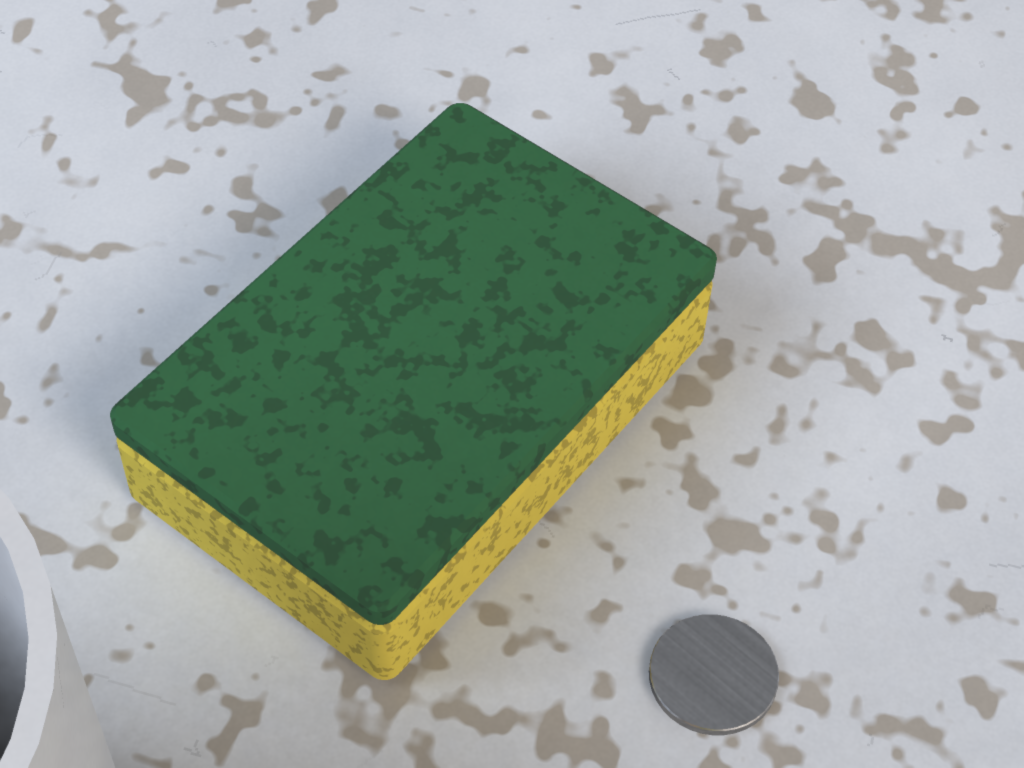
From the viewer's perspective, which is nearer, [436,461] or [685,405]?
[436,461]

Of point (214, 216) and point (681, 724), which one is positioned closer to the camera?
point (681, 724)

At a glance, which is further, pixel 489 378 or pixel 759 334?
pixel 759 334

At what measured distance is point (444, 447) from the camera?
301 mm

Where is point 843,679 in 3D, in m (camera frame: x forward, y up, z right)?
(0.307, -0.048, 0.053)

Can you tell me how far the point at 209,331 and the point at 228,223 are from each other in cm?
5.1

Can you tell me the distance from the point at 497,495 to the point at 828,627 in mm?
61

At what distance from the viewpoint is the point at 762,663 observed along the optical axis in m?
0.306

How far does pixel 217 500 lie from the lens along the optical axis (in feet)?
0.972

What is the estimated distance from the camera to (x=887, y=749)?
300mm

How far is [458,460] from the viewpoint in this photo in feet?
0.984

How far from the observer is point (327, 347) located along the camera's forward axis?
1.024 ft

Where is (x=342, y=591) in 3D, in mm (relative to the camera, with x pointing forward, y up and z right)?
(287, -31, -26)

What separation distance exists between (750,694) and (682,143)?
12.0 cm

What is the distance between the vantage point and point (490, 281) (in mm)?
321

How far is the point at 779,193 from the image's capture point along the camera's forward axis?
36.7cm
